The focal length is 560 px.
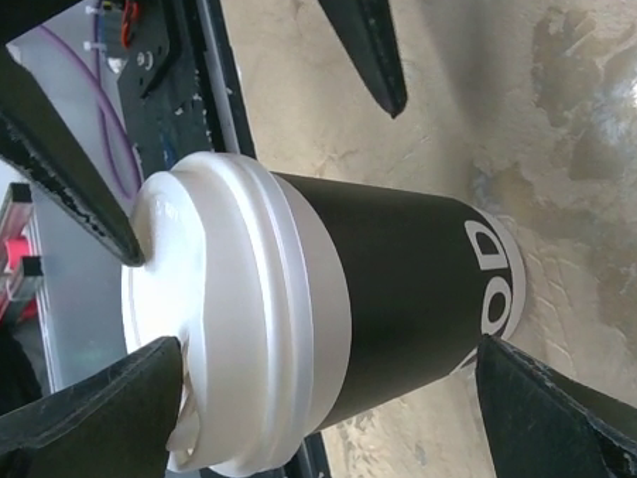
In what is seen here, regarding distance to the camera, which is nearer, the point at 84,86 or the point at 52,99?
the point at 84,86

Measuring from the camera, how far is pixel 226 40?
0.360 meters

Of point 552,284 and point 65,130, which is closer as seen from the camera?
point 65,130

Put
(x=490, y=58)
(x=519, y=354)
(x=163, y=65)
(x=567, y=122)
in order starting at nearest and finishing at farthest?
(x=519, y=354), (x=567, y=122), (x=490, y=58), (x=163, y=65)

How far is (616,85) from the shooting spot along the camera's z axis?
0.169 m

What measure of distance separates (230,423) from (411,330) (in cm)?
5.5

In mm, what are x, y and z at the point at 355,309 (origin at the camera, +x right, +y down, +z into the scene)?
(9, 17, 135)

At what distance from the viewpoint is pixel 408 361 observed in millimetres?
152

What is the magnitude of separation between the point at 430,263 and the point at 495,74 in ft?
0.285

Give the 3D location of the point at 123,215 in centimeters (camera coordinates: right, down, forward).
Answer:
(-5.5, -0.6, 15.9)

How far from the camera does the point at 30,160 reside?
13.4 cm

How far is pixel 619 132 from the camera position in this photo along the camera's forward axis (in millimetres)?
168

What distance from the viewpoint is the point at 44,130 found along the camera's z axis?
5.54 inches

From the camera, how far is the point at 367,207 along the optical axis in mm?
156

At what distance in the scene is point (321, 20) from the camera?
0.282 m

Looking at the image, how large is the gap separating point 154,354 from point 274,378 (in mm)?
29

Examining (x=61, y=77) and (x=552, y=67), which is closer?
(x=552, y=67)

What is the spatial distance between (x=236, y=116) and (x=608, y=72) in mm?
231

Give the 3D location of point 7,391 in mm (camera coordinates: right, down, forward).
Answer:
(-527, 258, 934)

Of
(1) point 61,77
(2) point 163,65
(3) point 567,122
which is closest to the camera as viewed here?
(3) point 567,122

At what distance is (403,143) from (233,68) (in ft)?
0.518

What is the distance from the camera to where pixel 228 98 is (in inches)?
14.23

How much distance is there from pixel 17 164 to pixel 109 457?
0.075 metres
